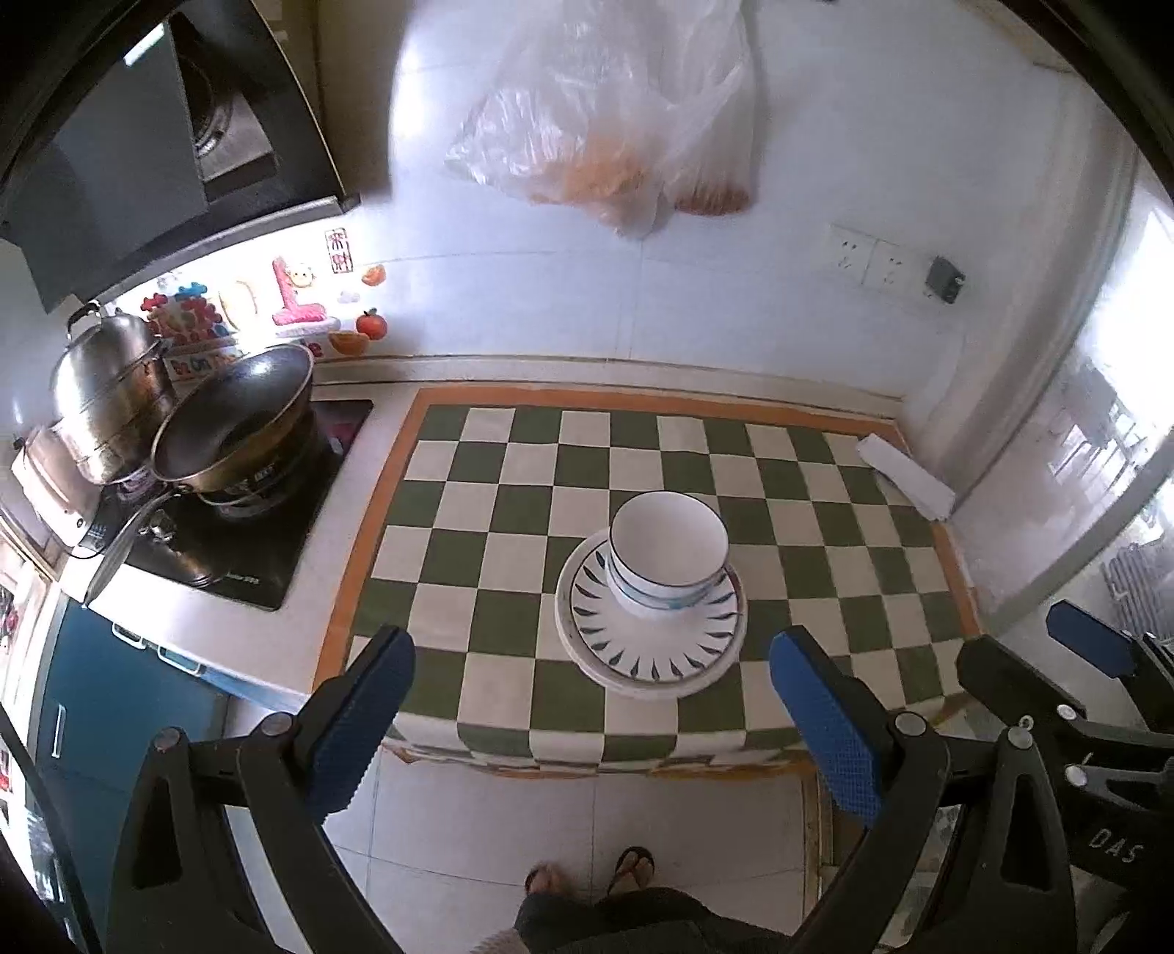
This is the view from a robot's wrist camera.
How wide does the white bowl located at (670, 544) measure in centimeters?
~11.1 centimetres

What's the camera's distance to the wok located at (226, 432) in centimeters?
~55.8 centimetres

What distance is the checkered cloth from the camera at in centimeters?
~60.0 centimetres

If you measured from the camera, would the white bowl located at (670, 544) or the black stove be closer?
the white bowl

